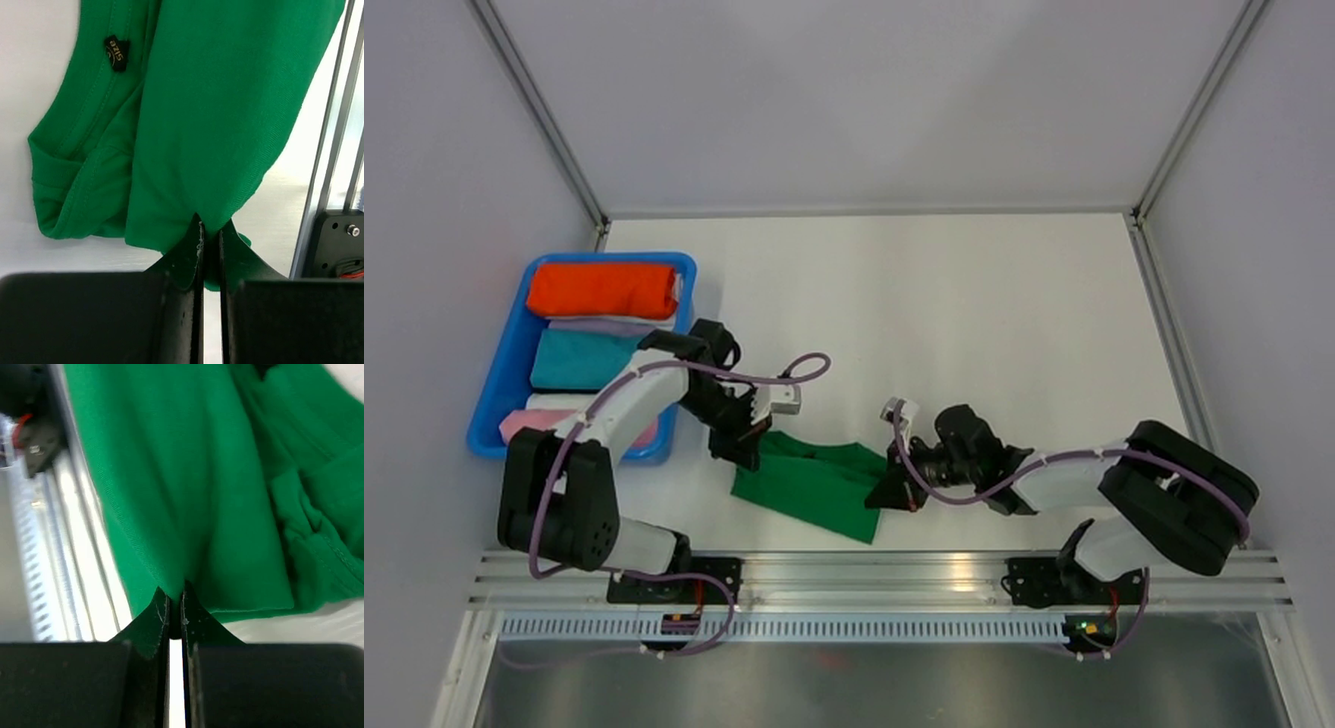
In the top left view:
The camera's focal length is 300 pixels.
What's the overall length of the black size tag near (x=116, y=52) (meters)? Just the number.
0.017

Wider than 0.024 m? I mean the black size tag near (x=116, y=52). (Y/N)
N

At what distance from the camera does the black size tag near (x=116, y=52) appear (meters)? Just the number.
0.169

